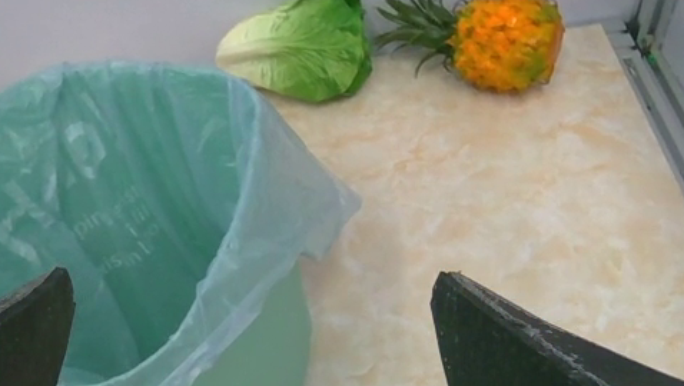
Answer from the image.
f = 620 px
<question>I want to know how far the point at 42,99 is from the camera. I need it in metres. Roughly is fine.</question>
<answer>Looks like 0.38 m.</answer>
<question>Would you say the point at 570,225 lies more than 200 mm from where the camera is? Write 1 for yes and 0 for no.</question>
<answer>1</answer>
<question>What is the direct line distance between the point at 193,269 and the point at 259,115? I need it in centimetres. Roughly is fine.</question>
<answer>They're about 20 cm apart.</answer>
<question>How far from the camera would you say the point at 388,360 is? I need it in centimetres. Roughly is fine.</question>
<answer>It's about 51 cm away.</answer>
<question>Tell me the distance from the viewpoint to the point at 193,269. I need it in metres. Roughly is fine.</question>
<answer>0.48 m.</answer>
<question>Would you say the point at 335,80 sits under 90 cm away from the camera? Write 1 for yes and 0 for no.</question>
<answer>1</answer>
